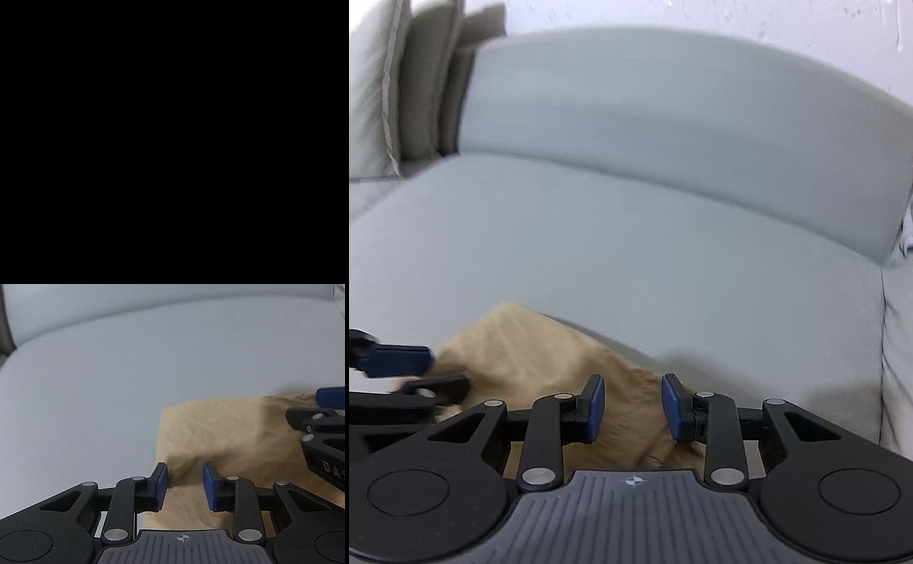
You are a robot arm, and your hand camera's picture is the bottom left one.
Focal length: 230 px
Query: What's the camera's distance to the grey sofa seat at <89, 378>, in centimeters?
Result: Roughly 33.0 centimeters.
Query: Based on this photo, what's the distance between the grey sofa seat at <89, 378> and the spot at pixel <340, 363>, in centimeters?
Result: It's about 39.2 centimeters.
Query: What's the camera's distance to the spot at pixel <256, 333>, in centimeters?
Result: That's 33.2 centimeters.
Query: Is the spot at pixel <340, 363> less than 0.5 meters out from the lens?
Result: yes
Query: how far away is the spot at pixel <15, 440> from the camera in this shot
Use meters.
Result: Depth: 0.289 meters.
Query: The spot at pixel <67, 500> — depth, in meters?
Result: Maybe 0.093 meters.
